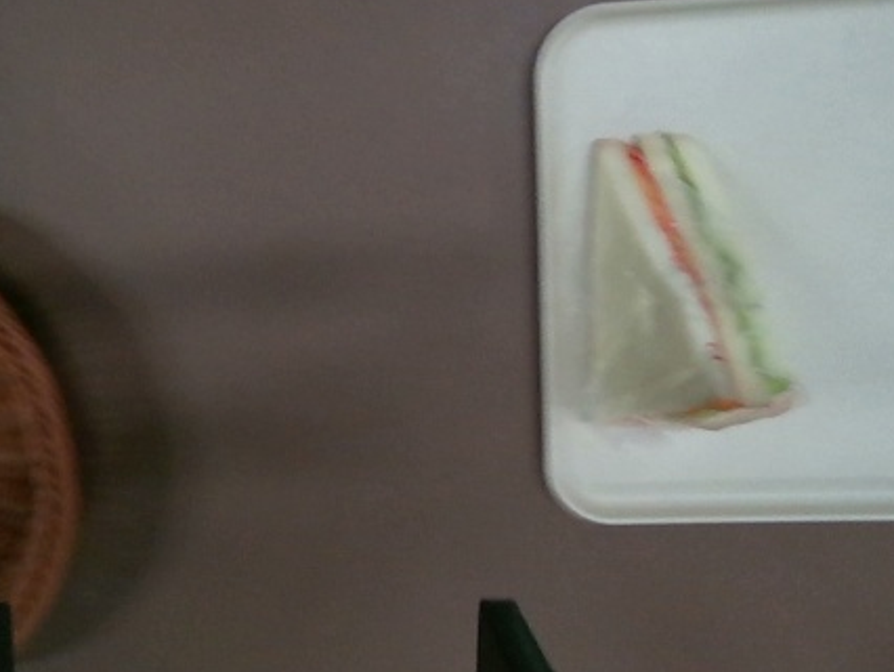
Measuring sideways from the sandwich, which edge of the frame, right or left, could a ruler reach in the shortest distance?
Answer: right
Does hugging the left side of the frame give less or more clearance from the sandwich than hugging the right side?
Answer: more
